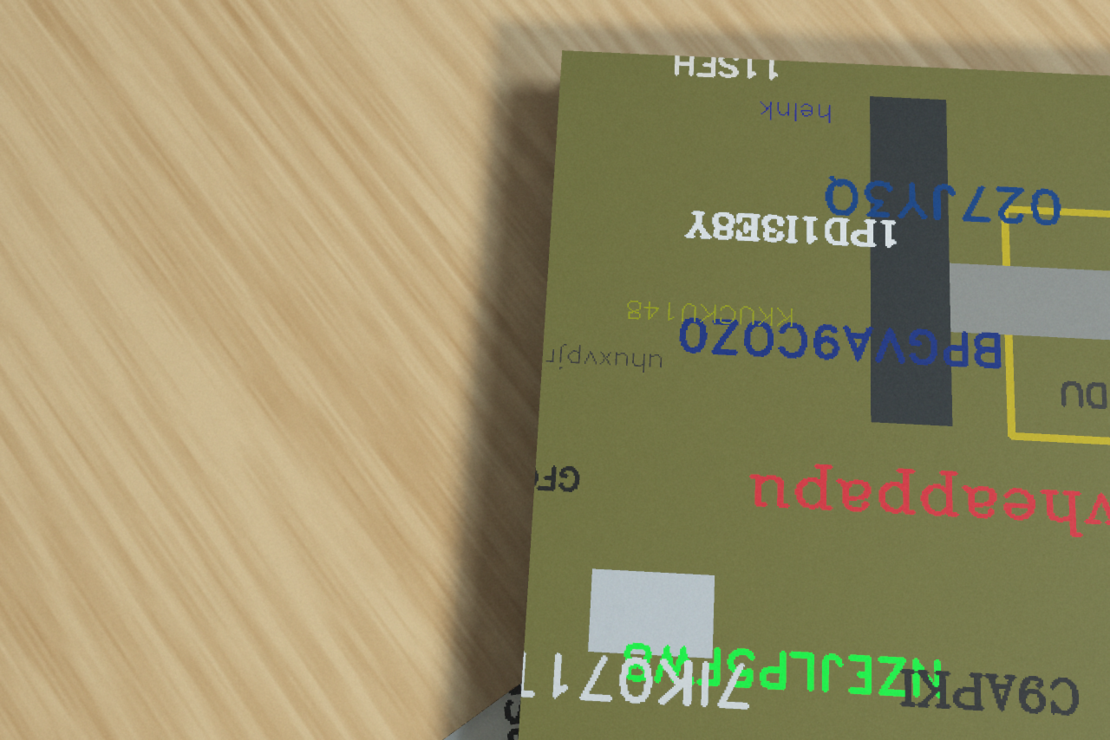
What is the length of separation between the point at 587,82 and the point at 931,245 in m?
0.08

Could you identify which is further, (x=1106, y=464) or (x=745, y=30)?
(x=745, y=30)

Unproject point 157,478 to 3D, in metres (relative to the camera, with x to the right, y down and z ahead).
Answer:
(-0.076, 0.021, 0.354)

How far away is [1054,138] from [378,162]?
135 mm

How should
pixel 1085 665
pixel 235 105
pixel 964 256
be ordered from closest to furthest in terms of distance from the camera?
pixel 1085 665 → pixel 964 256 → pixel 235 105

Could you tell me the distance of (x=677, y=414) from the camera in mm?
345

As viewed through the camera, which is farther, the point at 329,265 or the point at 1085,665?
the point at 329,265

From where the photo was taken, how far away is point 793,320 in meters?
0.35

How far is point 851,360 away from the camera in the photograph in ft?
1.14

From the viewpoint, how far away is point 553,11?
0.39 metres

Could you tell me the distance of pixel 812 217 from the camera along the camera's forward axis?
0.36 meters

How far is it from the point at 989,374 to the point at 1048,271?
0.081 feet

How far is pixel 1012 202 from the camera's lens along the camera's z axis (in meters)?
0.36

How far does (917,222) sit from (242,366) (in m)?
0.14

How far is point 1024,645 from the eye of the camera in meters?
0.33

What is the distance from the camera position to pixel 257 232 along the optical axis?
37.2 cm

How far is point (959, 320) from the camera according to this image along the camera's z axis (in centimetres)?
35.1

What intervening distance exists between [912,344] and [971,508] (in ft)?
0.11

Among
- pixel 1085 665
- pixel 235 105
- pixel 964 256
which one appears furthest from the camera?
pixel 235 105

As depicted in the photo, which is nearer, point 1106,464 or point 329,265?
point 1106,464

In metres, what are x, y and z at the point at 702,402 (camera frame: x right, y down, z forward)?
(0.028, 0.006, 0.346)

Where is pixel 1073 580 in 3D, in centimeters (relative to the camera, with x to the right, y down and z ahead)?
(9.4, 3.8, 33.4)

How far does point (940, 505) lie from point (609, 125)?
0.10 meters
